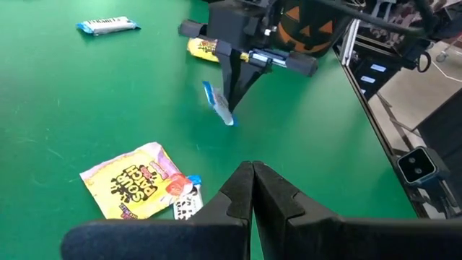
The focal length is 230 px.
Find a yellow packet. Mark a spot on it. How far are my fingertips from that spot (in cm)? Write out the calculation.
Where the fingertips would meet: at (254, 172), depth ~ 11.0 cm
Yellow packet: at (133, 180), depth ~ 22.3 cm
Forward = object depth - fingertip depth = 22.3 - 11.0 = 11.3 cm
Right of the fingertips ~ -10.5 cm
Down from the fingertips ~ 2.8 cm
Straight-line distance = sqrt(forward**2 + right**2 + down**2) = sqrt(11.3**2 + (-10.5)**2 + 2.8**2) = 15.7 cm
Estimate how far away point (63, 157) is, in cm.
22.8
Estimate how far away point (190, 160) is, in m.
0.267
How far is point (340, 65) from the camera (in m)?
0.554
